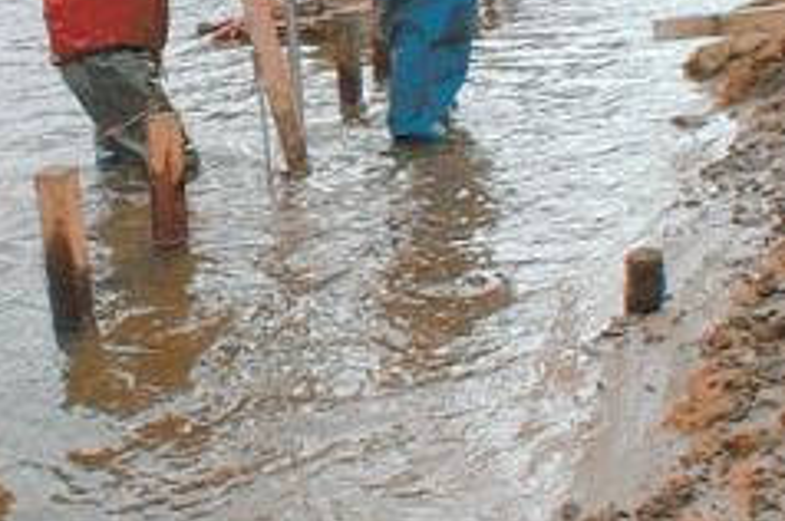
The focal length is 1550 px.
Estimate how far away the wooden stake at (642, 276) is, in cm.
553.1
